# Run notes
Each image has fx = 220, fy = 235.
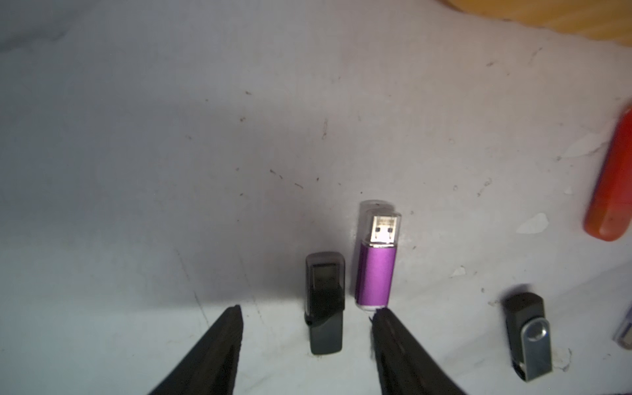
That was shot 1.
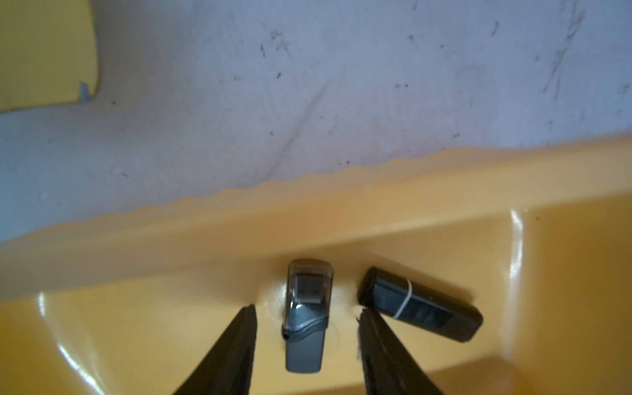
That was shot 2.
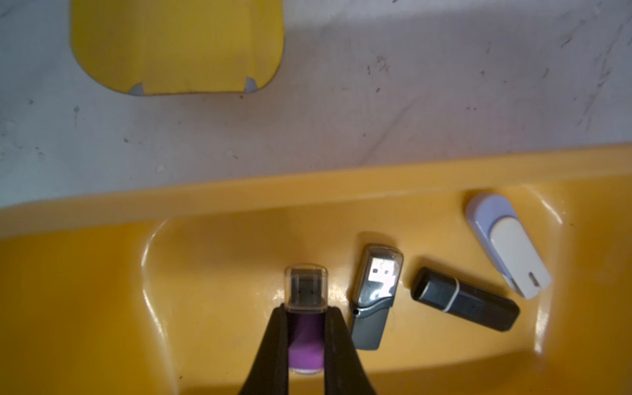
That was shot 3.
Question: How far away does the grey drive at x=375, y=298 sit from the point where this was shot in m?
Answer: approx. 0.111 m

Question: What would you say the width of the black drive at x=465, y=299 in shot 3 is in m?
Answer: approx. 0.017 m

